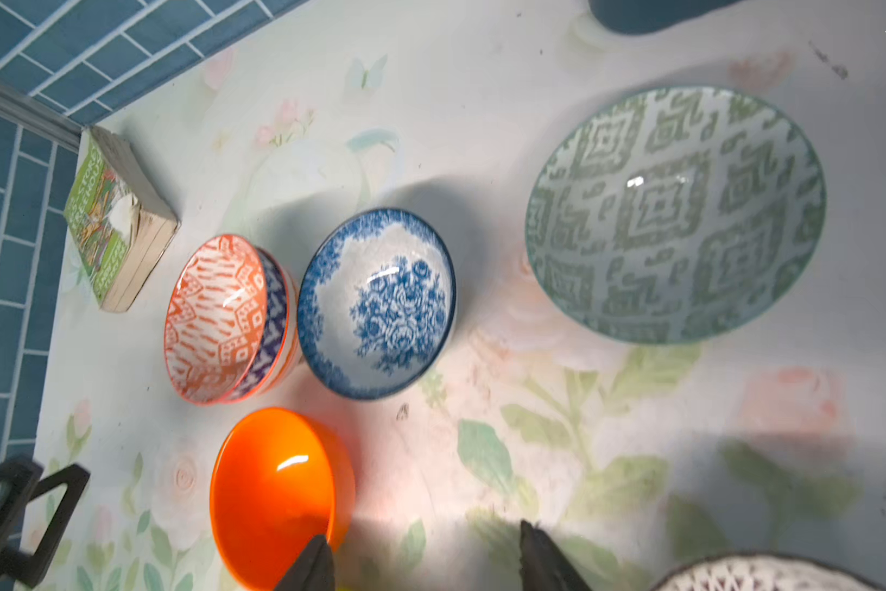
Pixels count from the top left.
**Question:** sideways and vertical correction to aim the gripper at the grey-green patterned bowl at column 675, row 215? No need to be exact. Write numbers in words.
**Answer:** Right: fifteen centimetres, then up: five centimetres

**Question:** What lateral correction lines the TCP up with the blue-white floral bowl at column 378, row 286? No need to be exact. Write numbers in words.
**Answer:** Left: three centimetres

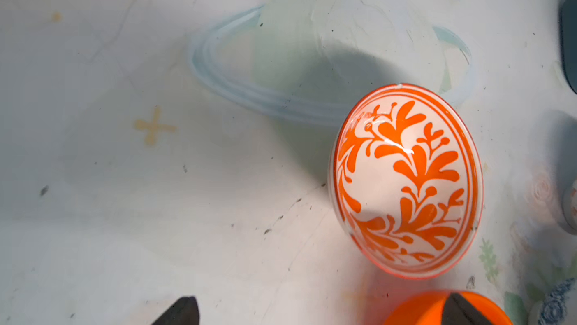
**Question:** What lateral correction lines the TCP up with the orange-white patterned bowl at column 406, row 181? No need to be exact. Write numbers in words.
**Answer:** Right: seven centimetres

